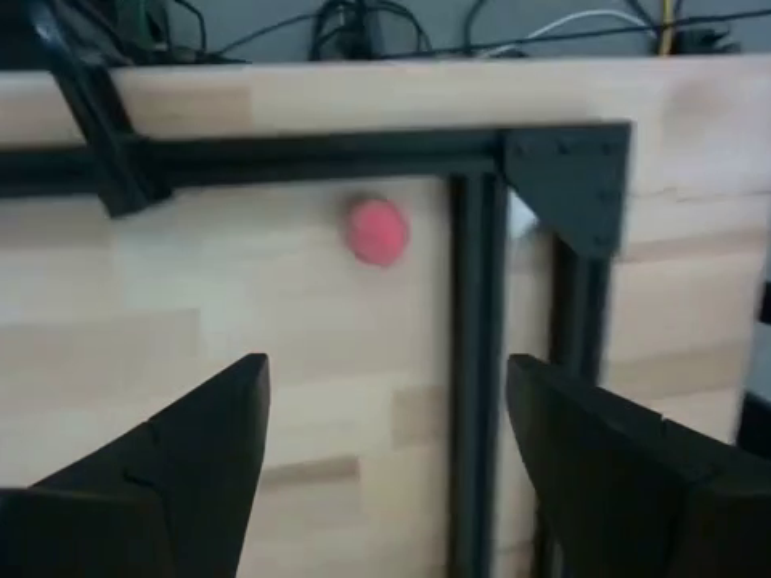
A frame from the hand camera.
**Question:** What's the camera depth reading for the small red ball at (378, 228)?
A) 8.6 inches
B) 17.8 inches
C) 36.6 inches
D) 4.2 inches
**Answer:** A

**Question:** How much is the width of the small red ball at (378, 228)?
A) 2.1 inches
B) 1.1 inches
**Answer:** B

